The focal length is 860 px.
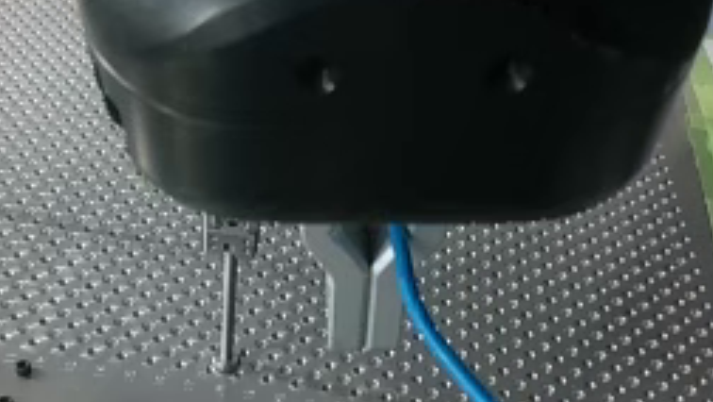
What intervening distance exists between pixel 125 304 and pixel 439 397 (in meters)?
0.231

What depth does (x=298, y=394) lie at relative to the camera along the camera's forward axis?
56.4 cm

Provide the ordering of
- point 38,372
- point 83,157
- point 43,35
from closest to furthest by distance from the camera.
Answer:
1. point 38,372
2. point 83,157
3. point 43,35

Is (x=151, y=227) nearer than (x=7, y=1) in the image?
Yes

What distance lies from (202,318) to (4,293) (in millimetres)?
142

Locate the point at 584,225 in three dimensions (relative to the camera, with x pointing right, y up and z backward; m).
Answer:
(0.193, -0.021, -0.748)

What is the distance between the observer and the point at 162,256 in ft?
2.120

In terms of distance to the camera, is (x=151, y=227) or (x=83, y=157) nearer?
(x=151, y=227)

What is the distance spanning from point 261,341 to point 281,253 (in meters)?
0.092

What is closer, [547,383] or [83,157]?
[547,383]

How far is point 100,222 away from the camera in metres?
0.667

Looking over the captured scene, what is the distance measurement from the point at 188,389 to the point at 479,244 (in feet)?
0.903

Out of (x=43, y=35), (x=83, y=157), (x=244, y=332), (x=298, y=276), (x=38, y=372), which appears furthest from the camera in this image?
(x=43, y=35)

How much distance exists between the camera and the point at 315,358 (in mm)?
589

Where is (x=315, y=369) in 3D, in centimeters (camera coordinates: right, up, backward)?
(-2.8, -11.5, -58.2)

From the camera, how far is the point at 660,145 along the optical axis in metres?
0.865

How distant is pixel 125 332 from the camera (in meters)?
0.583

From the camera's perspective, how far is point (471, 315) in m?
0.644

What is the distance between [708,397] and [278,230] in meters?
0.340

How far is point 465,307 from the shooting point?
0.650 m

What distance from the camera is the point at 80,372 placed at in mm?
551

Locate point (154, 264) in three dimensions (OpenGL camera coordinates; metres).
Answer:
(-0.152, -0.048, -0.638)

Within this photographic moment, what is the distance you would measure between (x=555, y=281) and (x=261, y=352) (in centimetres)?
24.7
